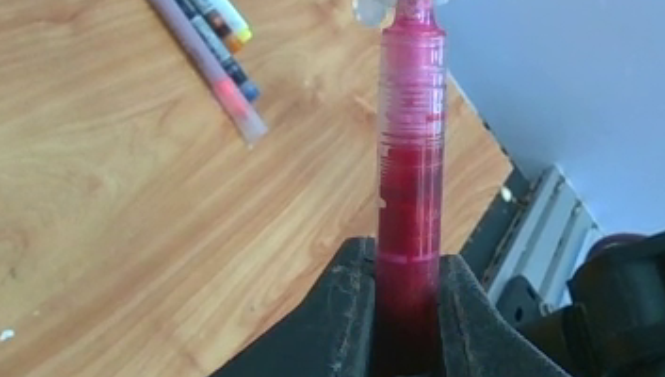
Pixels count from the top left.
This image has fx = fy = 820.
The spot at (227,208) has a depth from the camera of 435 mm.
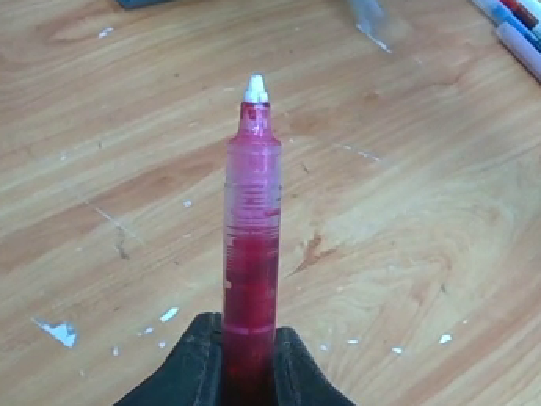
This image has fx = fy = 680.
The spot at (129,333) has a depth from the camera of 255 mm.
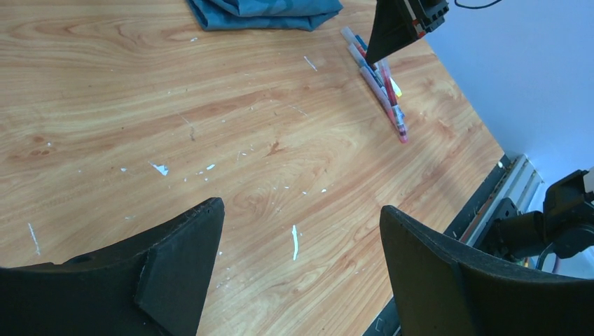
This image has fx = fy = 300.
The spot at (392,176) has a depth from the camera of 407 mm.
